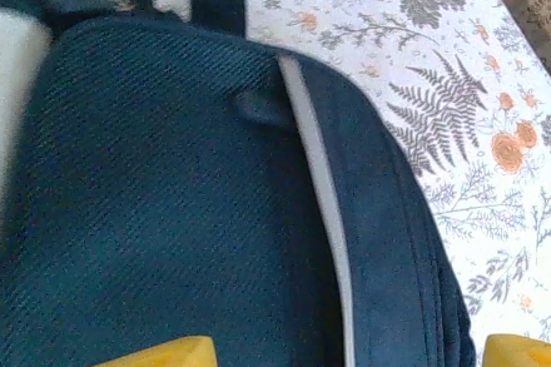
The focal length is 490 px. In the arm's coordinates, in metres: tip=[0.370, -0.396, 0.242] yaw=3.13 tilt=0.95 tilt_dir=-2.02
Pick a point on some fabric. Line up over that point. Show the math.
Fabric: at (187, 203)
Going straight down, the gripper lands at: (221, 364)
Offset right in the picture ~ -0.016 m
Offset up in the picture ~ 0.055 m
Picture right, in the arm's axes = (cos(yaw), sin(yaw)) = (cos(3.13), sin(3.13)) = (-1.000, 0.012)
Picture up, in the arm's axes = (-sin(yaw), cos(yaw)) = (-0.012, -1.000)
Move = offset right * picture right + offset up * picture up = -0.016 * (-1.000, 0.012) + 0.055 * (-0.012, -1.000) = (0.015, -0.055) m
New position = tip + move = (0.370, -0.396) + (0.015, -0.055) = (0.385, -0.451) m
Length of the move = sqrt(0.015**2 + (-0.055)**2) = 0.057 m
Lined up already (within 0.02 m)? 0.057 >= 0.02, so no
